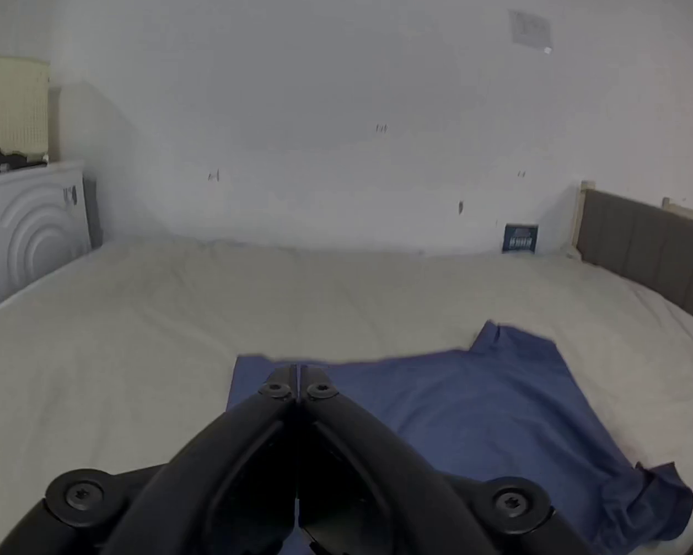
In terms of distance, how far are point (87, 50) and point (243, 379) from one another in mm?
1579

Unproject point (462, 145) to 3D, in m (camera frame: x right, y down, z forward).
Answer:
(0.462, -0.488, 1.090)

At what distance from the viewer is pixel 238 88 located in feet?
3.177

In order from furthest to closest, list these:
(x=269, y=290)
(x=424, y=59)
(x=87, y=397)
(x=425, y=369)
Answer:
(x=424, y=59), (x=269, y=290), (x=425, y=369), (x=87, y=397)

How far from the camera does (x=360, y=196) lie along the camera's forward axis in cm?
114.9

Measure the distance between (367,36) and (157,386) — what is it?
1.228 metres

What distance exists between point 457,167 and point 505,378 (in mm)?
870

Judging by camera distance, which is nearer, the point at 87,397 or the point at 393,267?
the point at 87,397

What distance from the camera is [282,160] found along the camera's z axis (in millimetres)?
1085

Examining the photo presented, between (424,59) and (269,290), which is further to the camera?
(424,59)

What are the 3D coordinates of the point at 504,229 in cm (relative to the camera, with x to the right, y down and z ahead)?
(67.6, -17.9, 122.7)

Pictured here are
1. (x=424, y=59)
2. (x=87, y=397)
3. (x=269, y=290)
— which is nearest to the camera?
(x=87, y=397)

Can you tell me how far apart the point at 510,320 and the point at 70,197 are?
1.547 m

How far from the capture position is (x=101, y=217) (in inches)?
44.72

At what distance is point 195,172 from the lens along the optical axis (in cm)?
108.5

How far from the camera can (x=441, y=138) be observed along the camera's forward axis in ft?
3.536

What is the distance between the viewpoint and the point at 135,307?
61.4cm

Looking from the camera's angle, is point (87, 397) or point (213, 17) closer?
point (87, 397)

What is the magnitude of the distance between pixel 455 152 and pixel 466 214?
0.248 meters

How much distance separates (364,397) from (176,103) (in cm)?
121.0

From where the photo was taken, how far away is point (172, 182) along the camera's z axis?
109.5 cm

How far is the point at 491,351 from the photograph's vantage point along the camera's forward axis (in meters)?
0.563

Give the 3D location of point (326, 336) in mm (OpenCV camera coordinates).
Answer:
(-39, 118, 625)
